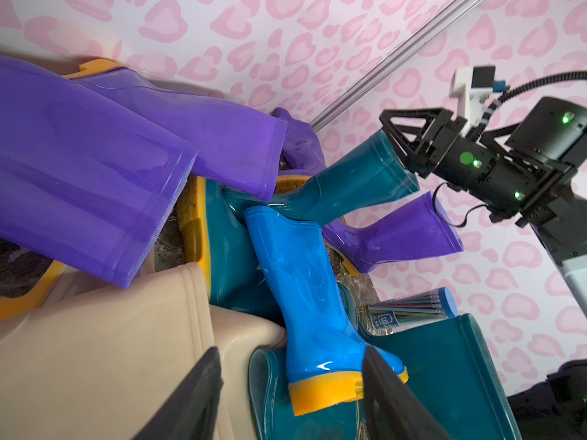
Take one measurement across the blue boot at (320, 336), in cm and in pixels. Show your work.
True span: about 25.7 cm
Edge pixels: (290, 219), (337, 403)
Span in pixels = sqrt((337 - 290)^2 + (403 - 219)^2) = 190 px
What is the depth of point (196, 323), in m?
0.225
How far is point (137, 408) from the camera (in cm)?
18.5
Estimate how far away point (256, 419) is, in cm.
25.9
